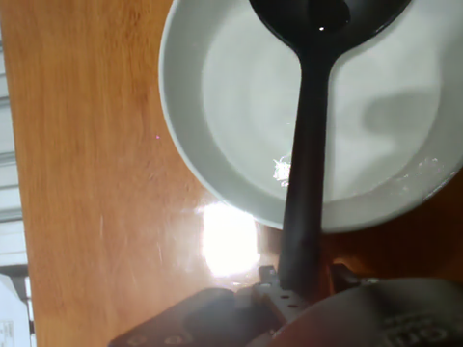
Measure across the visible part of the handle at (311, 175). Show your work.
True size ~ 1.7 cm
Opposite edges: (290, 174), (323, 176)
Size in the image = sqrt((323 - 290)**2 + (176 - 174)**2) = 33 px
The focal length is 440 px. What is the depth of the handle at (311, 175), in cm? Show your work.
Depth = focal length * true size / size in the image = 440 * 1.7 / 33 = 22.7 cm
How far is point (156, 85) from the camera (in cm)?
33.1
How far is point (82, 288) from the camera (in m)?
0.338
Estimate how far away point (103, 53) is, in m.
0.338
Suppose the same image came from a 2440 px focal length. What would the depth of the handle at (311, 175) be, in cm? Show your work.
Depth = focal length * true size / size in the image = 2440 * 1.7 / 33 = 125.7 cm
